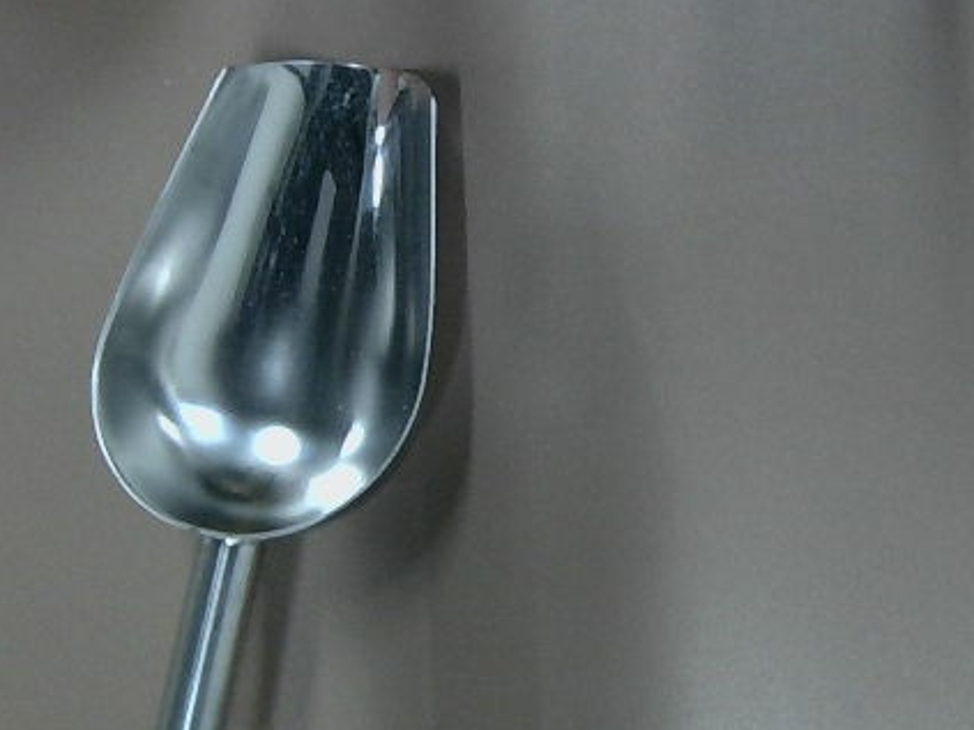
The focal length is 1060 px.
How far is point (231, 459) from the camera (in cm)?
28.9
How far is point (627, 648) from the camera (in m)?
0.32
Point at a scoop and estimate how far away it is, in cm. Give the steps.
Position in the image: (263, 348)
Edge pixels: (92, 386), (353, 502)
Span in the image = √((353 - 92)² + (502 - 386)²) = 286 px
Actual span ≈ 7.7 cm
Distance from the camera = focal length × actual span / span in the image = 1060 × 7.7 / 286 = 28.5 cm
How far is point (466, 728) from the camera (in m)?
0.32
